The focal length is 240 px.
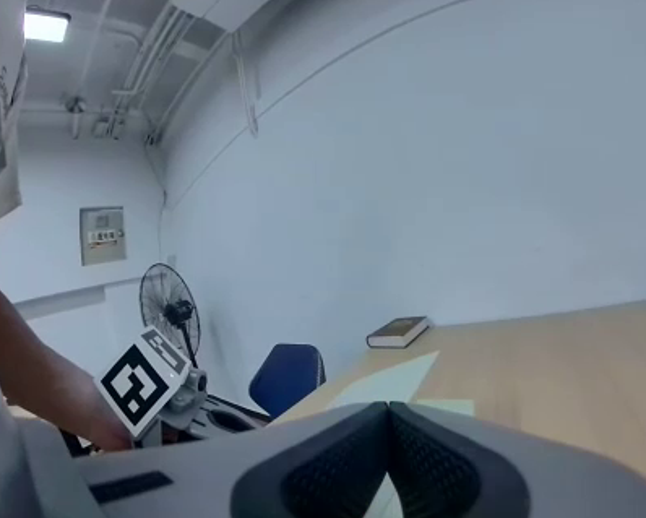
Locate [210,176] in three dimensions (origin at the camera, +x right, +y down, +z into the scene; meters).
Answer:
(-0.908, -0.651, 1.947)

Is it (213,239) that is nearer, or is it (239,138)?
(239,138)

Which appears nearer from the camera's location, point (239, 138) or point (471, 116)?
point (471, 116)

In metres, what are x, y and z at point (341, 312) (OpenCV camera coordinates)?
(0.085, 0.259, 1.181)

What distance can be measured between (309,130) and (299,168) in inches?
7.93

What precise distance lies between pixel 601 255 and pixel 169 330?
2630mm

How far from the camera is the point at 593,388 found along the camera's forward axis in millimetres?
214

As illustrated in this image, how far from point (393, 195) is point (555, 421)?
3.011 ft

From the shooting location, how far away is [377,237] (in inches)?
40.51

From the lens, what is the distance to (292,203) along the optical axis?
1347 millimetres

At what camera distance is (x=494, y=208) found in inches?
27.99

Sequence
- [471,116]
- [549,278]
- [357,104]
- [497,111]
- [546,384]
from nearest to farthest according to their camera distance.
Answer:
[546,384] < [549,278] < [497,111] < [471,116] < [357,104]

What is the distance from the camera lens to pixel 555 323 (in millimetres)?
498

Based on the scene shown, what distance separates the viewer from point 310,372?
800 mm

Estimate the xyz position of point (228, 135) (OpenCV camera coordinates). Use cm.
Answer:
(-72.5, -89.6, 176.8)

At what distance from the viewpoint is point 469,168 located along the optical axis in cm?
76.0

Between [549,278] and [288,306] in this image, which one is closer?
[549,278]

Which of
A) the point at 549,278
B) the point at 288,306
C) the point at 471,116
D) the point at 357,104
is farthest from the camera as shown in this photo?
the point at 288,306

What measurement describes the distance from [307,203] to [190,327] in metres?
1.412

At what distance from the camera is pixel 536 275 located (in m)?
0.619

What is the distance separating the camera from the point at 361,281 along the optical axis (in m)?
1.097

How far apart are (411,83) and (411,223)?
2.000ft

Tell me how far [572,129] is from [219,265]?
217.0 cm
